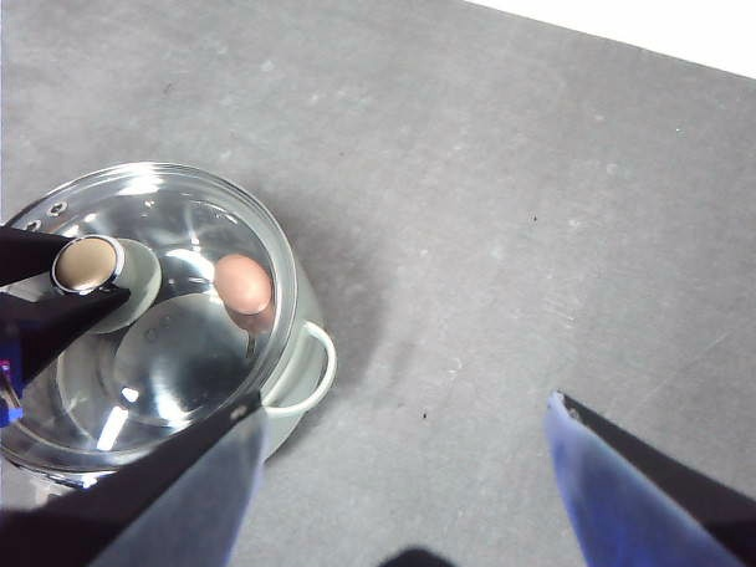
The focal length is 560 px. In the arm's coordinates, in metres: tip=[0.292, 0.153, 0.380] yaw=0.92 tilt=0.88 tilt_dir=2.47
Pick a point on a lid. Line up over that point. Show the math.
Lid: at (169, 233)
Where the gripper would land: (393, 550)
Error right in the picture: about -0.193 m
Error up in the picture: about 0.233 m
Picture right, in the arm's axes = (cos(yaw), sin(yaw)) = (cos(0.92), sin(0.92)) = (0.606, 0.796)
Picture up, in the arm's axes = (-sin(yaw), cos(yaw)) = (-0.796, 0.606)
Move = error right * picture right + error up * picture up = -0.193 * (0.606, 0.796) + 0.233 * (-0.796, 0.606) = (-0.302, -0.012) m
New position = tip + move = (0.292, 0.153) + (-0.302, -0.012) = (-0.010, 0.141) m
Length of the move = sqrt((-0.302)^2 + (-0.012)^2) = 0.302 m
Lined up before moving (within 0.02 m)? 0.302 >= 0.02, so no
